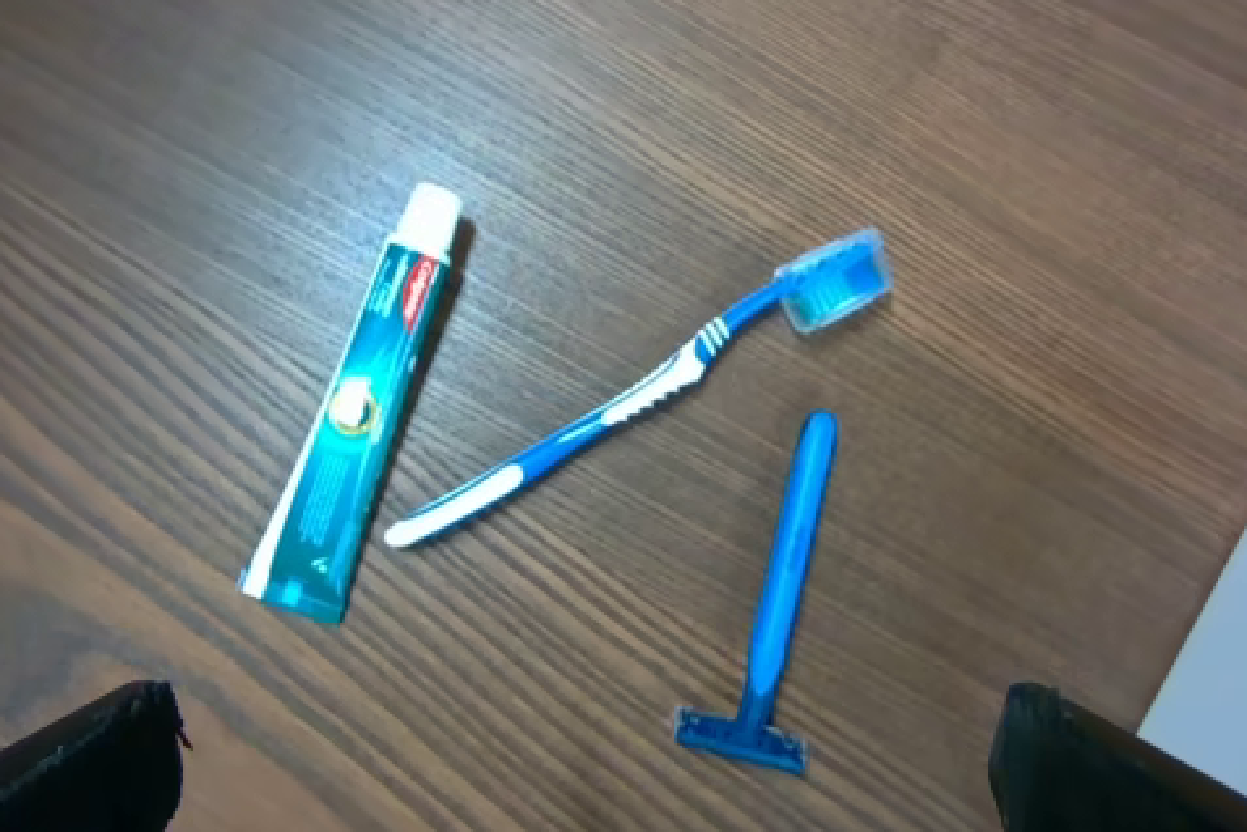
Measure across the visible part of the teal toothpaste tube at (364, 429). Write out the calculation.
Real span ≈ 14.0 cm
Endpoints: (286, 608), (459, 213)
Span in the image = √((459 − 286)² + (608 − 213)²) = 431 px
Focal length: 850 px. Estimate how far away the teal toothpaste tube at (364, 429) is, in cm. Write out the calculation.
Depth = focal length × real span / span in the image = 850 × 14.0 / 431 = 27.6 cm
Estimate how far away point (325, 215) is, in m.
0.291
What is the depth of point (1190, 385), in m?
0.284
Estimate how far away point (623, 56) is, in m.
0.298
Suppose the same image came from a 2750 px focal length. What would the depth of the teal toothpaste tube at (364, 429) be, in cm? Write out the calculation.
Depth = focal length × real span / span in the image = 2750 × 14.0 / 431 = 89.3 cm
